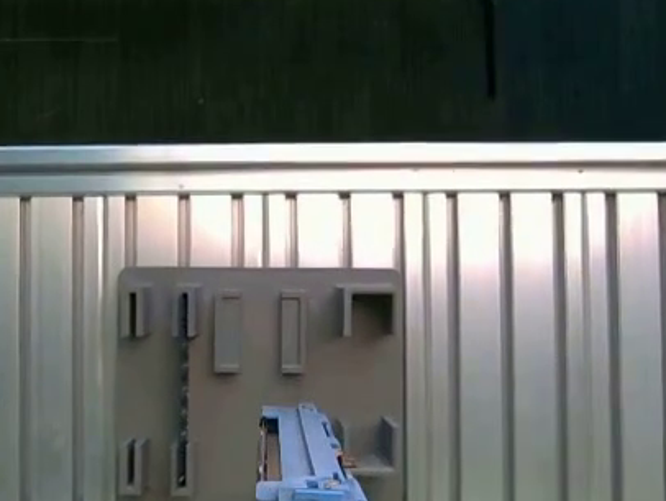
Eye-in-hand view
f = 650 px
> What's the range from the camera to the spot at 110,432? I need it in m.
Approx. 0.455 m
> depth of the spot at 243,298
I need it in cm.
Approx. 46.3 cm
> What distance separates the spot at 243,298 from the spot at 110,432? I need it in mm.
Approx. 139 mm
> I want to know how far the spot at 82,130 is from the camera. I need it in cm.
Approx. 126.3 cm
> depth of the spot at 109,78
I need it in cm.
Approx. 127.6 cm
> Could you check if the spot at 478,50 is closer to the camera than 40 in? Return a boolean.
False
